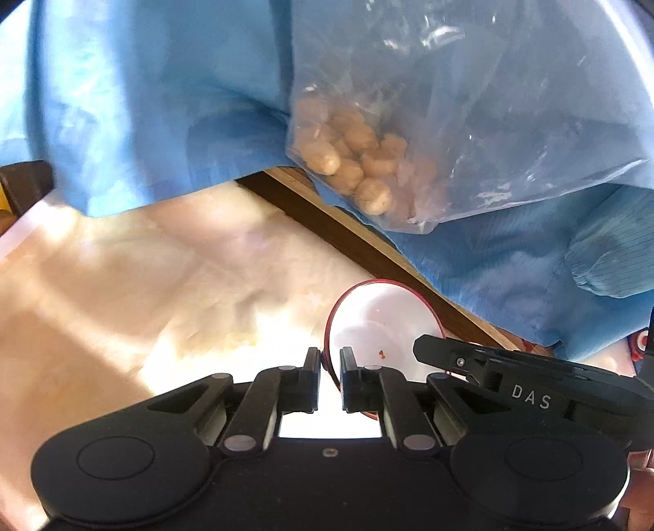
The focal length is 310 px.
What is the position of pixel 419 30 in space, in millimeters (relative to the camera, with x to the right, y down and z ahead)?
(40, -111, 96)

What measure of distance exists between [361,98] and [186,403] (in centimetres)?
16.9

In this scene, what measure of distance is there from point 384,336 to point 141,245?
0.660 feet

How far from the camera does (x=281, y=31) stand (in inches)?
6.37

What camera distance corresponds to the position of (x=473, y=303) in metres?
0.254

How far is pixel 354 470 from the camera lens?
5.1 cm

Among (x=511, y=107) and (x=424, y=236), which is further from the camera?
(x=424, y=236)

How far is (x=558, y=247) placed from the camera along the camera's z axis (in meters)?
0.259

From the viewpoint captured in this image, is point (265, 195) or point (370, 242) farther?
point (265, 195)

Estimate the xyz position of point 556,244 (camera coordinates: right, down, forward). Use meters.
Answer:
(0.245, -0.038, 0.260)

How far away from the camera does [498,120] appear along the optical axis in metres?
0.126

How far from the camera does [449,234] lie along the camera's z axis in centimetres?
28.9

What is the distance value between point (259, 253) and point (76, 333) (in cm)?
17.0

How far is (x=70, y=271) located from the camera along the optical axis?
0.567 ft

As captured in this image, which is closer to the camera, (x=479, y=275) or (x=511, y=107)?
(x=511, y=107)

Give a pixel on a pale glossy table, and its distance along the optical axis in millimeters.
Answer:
[143,294], 198 millimeters

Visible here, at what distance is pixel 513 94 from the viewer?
107mm

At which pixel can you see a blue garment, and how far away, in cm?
(163, 102), 18.0 cm

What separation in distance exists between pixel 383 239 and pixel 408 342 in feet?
0.300
